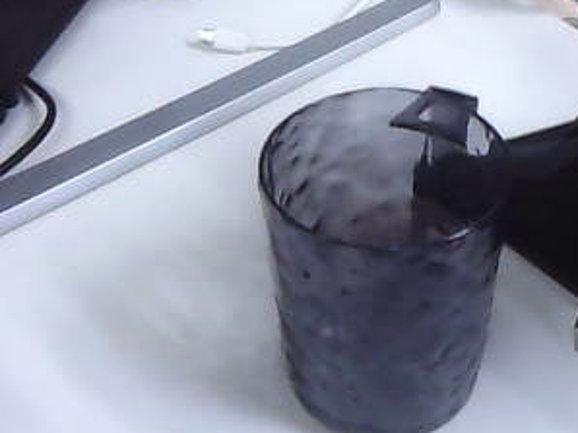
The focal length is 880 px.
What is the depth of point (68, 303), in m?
0.34
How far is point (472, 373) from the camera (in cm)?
30.6
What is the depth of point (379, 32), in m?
0.46
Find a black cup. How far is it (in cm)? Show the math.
Pixel: (383, 181)
Endpoints: (276, 265), (495, 265)
Span in pixels = 495 − 276 = 219 px
Actual span ≈ 6.5 cm
Depth = focal length × actual span / span in pixels = 880 × 6.5 / 219 = 26.1 cm
